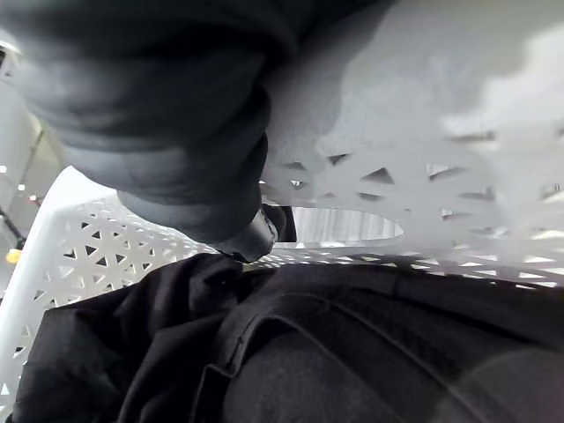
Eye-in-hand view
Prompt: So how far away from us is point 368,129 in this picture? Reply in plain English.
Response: Roughly 6.5 cm from the viewpoint.

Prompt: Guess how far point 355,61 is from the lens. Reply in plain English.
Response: I'd estimate 5.0 cm.

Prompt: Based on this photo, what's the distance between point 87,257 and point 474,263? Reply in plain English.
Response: It comes to 23.4 cm.

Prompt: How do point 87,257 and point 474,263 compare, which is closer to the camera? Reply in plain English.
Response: Point 474,263, I think.

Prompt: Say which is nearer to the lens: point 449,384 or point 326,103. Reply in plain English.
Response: Point 326,103 sits closer.

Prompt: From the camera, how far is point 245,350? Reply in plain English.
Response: Its depth is about 11.6 cm.

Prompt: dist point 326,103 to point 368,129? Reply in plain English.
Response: ~1.2 cm

